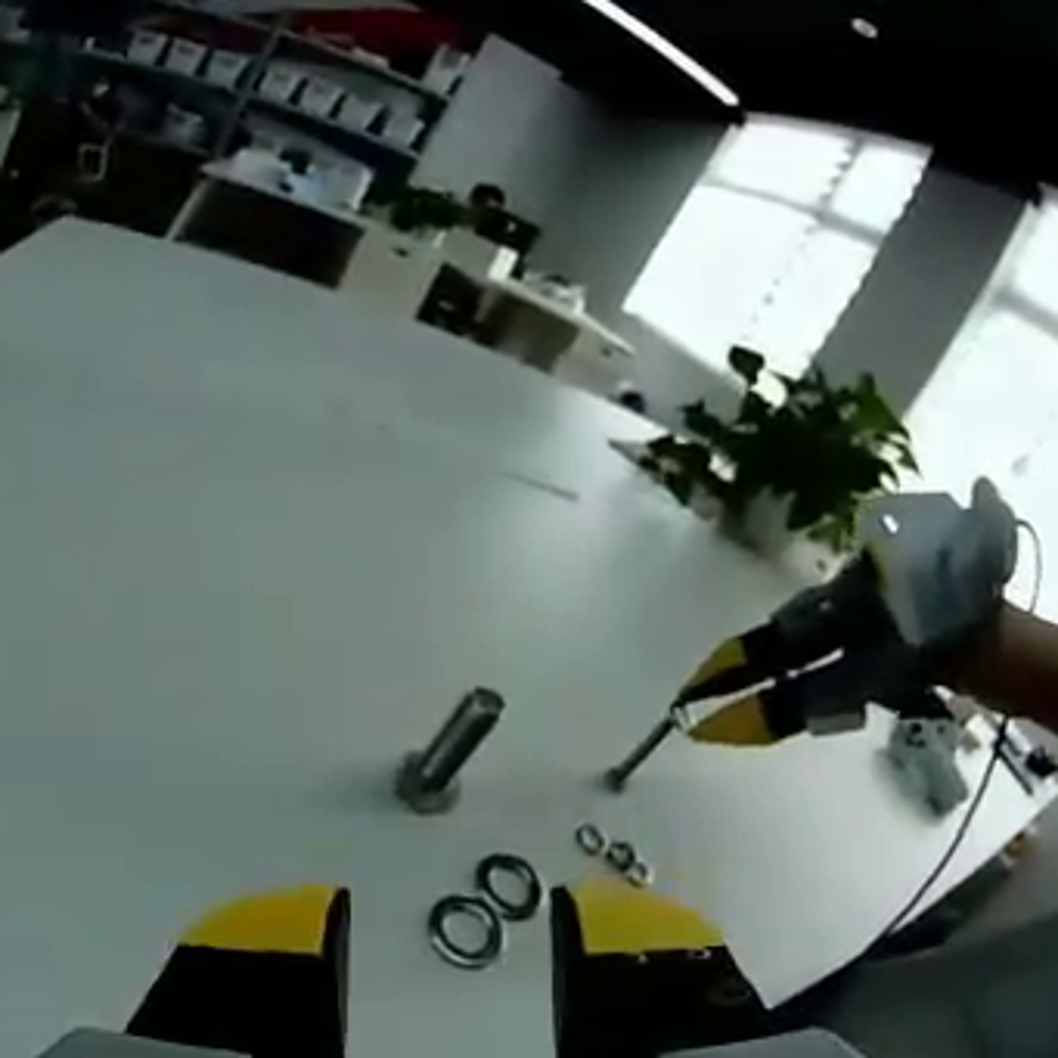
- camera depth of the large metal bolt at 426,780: 30.3 centimeters
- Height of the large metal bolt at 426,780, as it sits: 6.6 centimeters
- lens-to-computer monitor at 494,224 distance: 358.7 centimeters
